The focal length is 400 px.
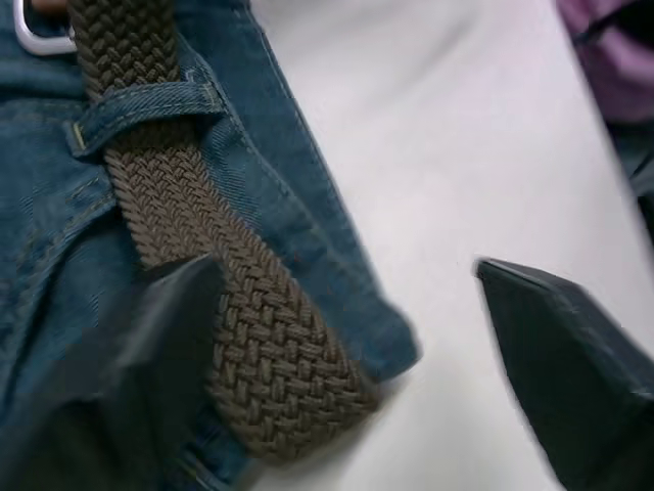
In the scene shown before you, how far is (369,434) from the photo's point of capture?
0.371 ft

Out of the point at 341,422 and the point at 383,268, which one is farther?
the point at 383,268

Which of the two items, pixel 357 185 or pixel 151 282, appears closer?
pixel 151 282

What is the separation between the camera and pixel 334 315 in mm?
113

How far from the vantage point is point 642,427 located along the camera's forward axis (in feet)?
0.18

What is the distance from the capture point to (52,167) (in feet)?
0.37

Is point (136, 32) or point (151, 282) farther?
point (136, 32)

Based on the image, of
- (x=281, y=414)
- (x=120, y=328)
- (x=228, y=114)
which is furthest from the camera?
(x=228, y=114)

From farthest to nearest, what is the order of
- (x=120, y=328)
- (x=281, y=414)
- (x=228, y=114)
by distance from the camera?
(x=228, y=114), (x=281, y=414), (x=120, y=328)

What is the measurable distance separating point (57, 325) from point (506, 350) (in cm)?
10.5

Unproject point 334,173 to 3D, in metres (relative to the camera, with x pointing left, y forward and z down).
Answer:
(-0.003, 0.158, -0.028)

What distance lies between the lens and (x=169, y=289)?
0.232 ft

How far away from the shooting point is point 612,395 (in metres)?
0.06

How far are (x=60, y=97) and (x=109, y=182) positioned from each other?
3.6 centimetres

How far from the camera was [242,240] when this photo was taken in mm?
111

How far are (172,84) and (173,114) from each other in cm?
1.1

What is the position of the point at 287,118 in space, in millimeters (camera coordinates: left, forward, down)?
(15, 155, -49)

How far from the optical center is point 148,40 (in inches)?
4.79

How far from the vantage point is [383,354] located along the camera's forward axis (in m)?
0.11

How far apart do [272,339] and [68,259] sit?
57 mm

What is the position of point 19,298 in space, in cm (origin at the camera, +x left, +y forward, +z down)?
(7.7, 10.0, 1.3)

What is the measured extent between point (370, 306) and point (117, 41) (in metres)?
0.11

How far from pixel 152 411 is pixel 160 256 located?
0.05 metres
